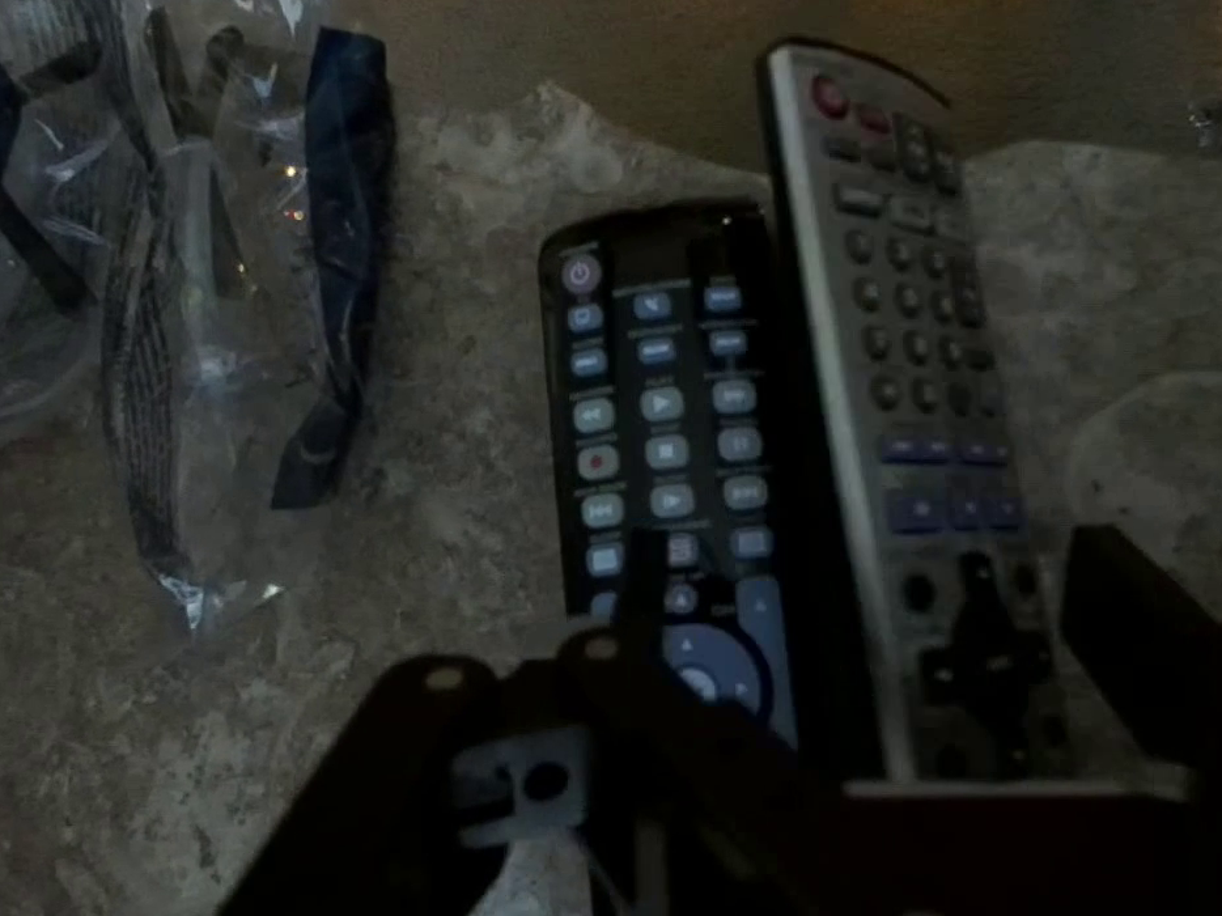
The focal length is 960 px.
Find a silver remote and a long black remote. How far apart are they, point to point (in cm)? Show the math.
Silver remote: pixel (934, 616), depth ≈ 15.0 cm
Long black remote: pixel (656, 272), depth ≈ 19.3 cm
Gap in the image plane ≈ 7.7 cm
Depth gap = 19.3 − 15.0 = 4.3 cm
Distance = √(gap in the image plane² + depth gap²) = √(7.7² + 4.3²) = 8.8 cm
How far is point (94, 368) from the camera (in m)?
0.249
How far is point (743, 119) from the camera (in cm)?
22.6
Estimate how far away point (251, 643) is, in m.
0.237
